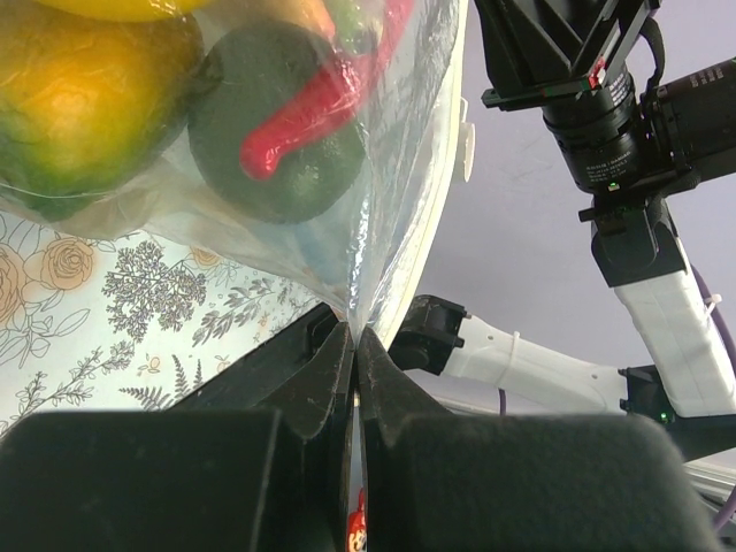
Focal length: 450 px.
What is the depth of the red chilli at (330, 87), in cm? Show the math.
True span ≈ 1.6 cm
Edge pixels: (317, 74), (356, 113)
Span in the image = √((356 − 317)² + (113 − 74)²) = 55 px
Depth = focal length × true span ÷ span in the image = 450 × 1.6 ÷ 55 = 13.1 cm
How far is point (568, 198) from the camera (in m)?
0.718
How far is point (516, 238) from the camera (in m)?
0.765
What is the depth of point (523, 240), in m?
0.762
